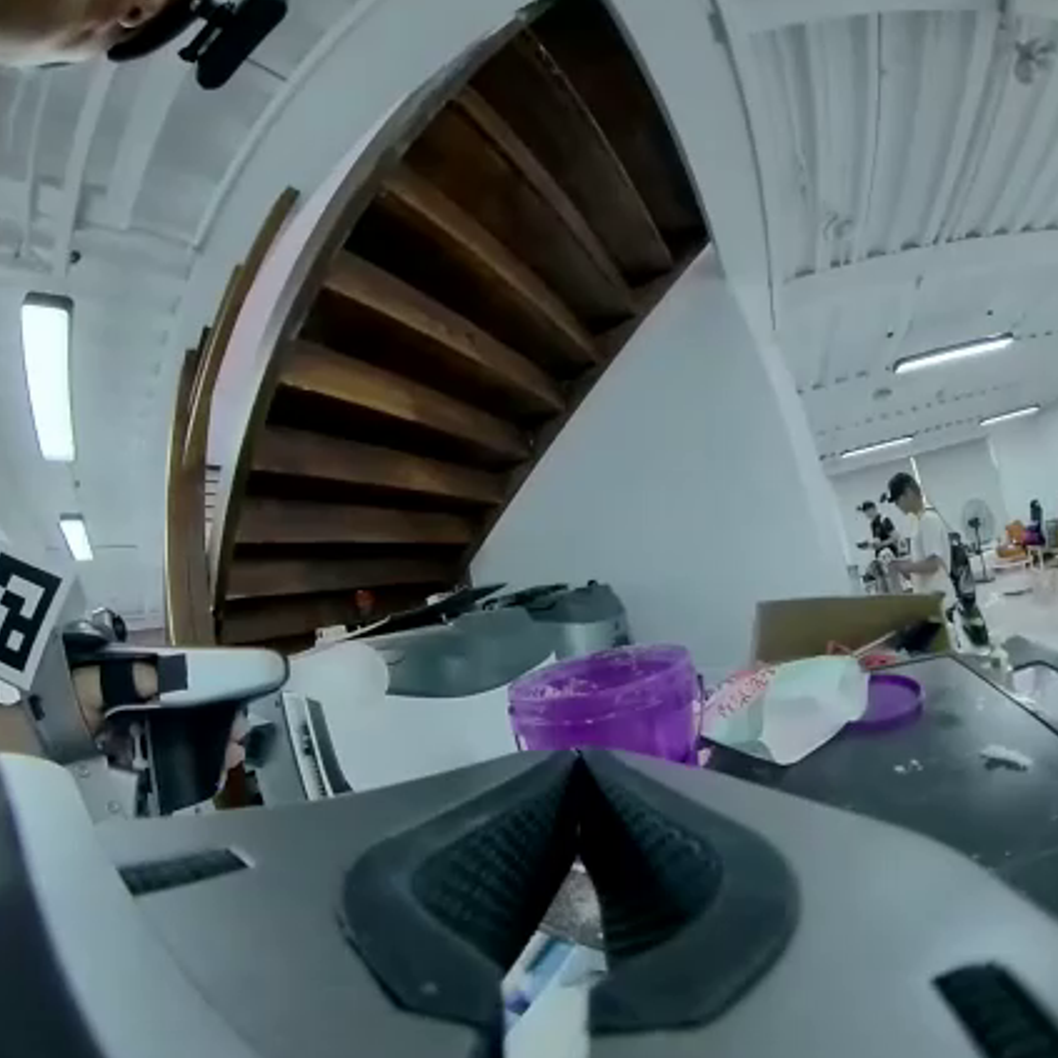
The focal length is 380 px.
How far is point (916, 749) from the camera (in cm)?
29.4
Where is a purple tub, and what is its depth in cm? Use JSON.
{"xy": [609, 699], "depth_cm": 25.4}
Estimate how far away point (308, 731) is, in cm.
53.3
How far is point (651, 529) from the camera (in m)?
1.637
